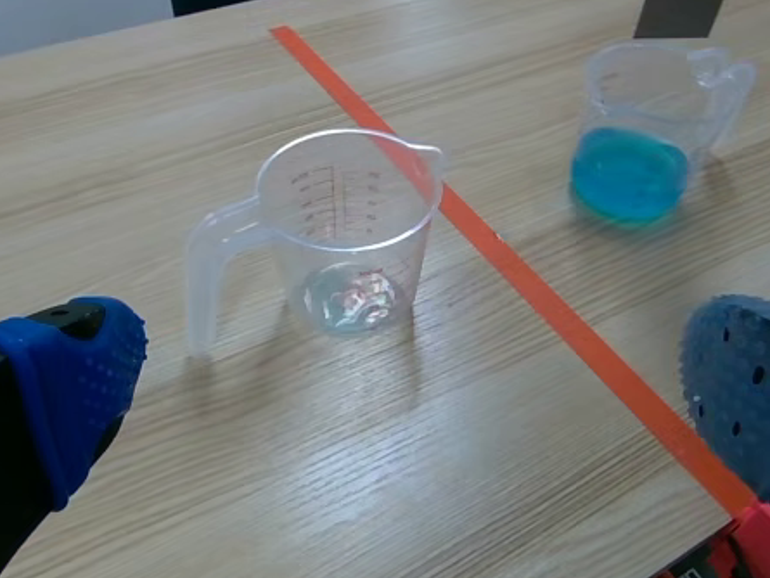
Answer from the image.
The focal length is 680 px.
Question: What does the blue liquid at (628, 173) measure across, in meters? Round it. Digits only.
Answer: 0.07

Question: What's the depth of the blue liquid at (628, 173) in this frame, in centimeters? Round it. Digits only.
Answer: 43

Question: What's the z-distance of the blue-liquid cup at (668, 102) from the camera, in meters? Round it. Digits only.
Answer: 0.46

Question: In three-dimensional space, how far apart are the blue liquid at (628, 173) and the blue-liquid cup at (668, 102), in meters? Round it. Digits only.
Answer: 0.07

